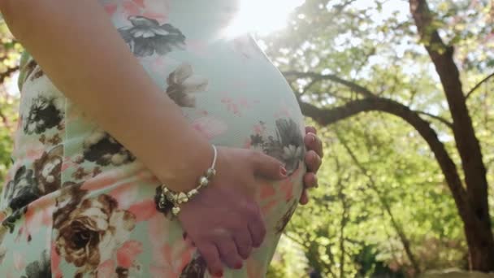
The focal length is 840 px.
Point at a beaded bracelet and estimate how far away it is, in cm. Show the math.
Location: (188, 194)
Opposite edges: (160, 208), (217, 155)
Apparent size = sqrt((217 - 160)^2 + (208 - 155)^2) = 78 px
True size ≈ 6.8 cm
Depth = focal length * true size / apparent size = 840 * 6.8 / 78 = 73.2 cm
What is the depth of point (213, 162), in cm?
73.4
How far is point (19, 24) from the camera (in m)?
0.721
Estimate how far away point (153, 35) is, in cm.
80.0
